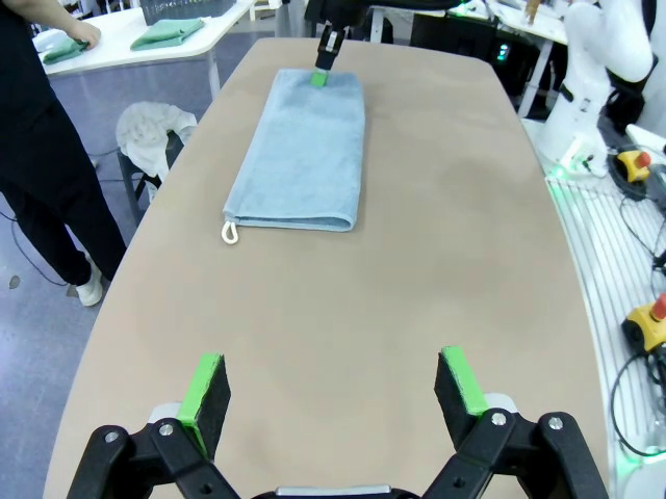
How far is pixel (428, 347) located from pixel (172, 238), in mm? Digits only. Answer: 338
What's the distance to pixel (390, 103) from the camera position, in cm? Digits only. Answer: 66.0
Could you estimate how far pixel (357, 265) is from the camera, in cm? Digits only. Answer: 44.1
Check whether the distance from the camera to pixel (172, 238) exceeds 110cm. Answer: No.
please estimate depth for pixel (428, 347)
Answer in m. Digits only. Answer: 0.381
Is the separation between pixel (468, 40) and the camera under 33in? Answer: No.
